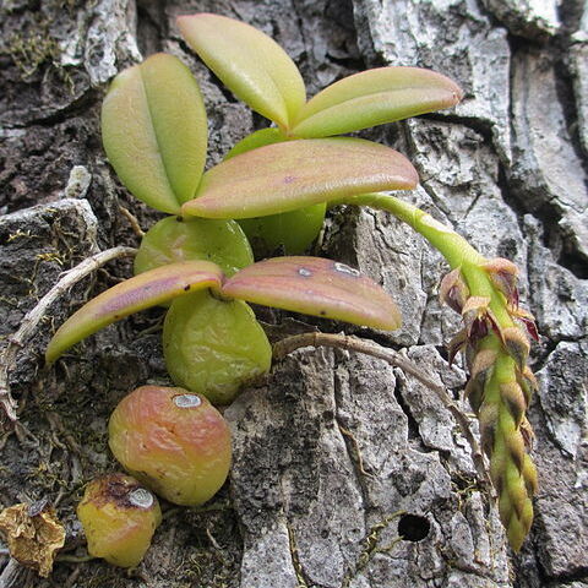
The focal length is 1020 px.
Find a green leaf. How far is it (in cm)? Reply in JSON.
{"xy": [299, 178], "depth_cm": 14.7}
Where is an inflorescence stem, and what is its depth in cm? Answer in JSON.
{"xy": [488, 355], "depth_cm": 14.7}
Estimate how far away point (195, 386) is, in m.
0.16
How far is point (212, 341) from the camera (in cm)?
15.6
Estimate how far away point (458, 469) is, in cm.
16.0
